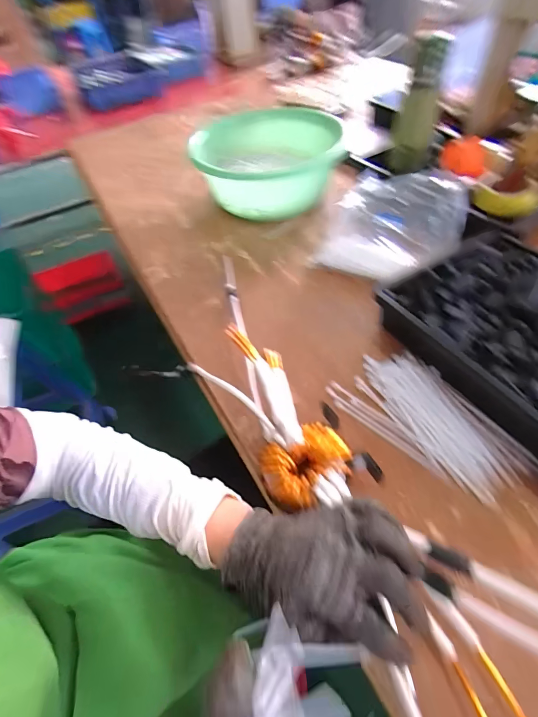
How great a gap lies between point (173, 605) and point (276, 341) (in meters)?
0.349

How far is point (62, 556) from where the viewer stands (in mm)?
413

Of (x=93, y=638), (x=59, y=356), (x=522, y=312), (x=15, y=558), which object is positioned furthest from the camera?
(x=59, y=356)

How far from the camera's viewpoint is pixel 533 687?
28.2 cm

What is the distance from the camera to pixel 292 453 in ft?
1.214

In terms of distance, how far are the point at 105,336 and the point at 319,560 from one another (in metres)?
1.532

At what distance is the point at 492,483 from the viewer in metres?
0.376

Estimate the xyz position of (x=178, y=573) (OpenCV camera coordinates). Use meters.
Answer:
(-0.112, 0.265, 0.444)

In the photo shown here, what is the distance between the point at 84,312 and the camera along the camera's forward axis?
1.530 metres

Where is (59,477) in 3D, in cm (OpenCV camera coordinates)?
(-18.4, 10.5, 31.6)

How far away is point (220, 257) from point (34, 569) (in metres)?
0.523

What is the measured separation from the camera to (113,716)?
30.4 centimetres

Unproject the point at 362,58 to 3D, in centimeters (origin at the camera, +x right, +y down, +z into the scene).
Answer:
(36.4, -116.4, 139.3)

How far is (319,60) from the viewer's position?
136.8 centimetres

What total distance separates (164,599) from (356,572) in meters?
0.269

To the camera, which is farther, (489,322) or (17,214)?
(17,214)

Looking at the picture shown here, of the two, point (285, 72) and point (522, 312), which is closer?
point (522, 312)

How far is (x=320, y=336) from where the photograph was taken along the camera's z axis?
512mm

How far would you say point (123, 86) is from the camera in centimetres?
141.6

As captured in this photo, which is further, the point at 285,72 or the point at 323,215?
the point at 285,72

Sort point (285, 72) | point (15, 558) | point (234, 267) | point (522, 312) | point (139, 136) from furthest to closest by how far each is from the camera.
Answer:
1. point (285, 72)
2. point (139, 136)
3. point (234, 267)
4. point (522, 312)
5. point (15, 558)

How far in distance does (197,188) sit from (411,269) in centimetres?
54.6

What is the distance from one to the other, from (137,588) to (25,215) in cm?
242.3
